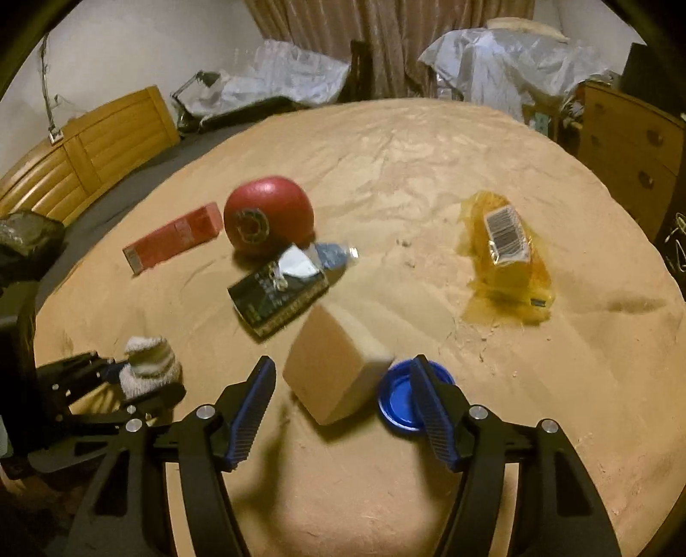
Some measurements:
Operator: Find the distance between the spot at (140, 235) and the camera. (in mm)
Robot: About 338 mm.
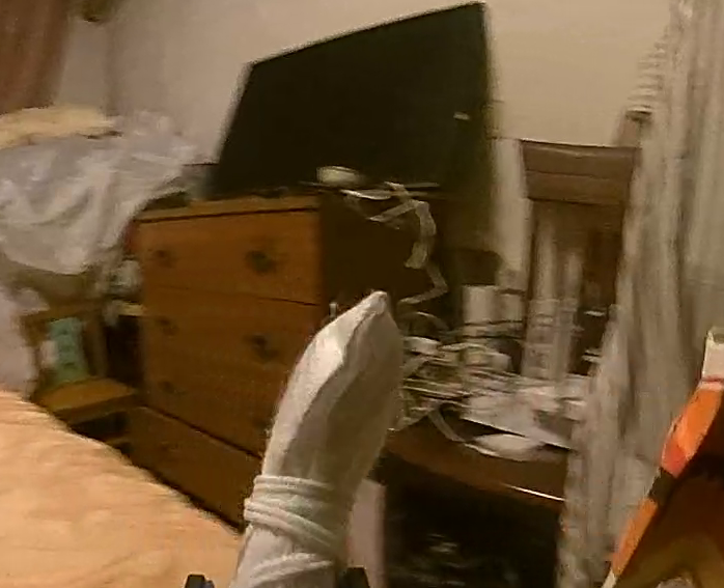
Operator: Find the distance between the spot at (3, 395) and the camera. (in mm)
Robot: About 914 mm.
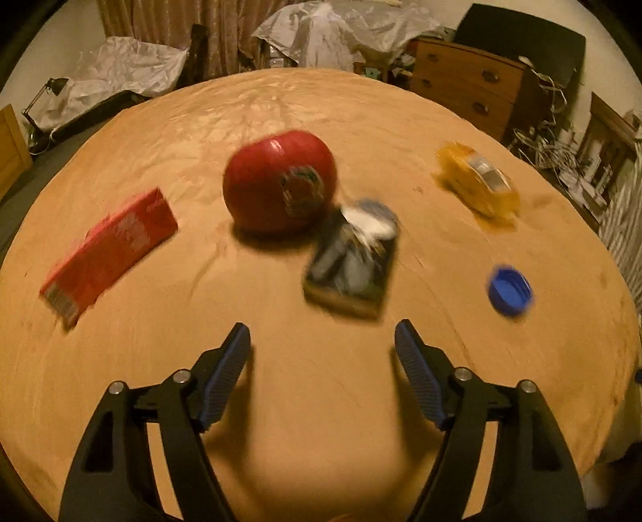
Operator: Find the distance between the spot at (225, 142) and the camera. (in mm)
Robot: About 290 mm.
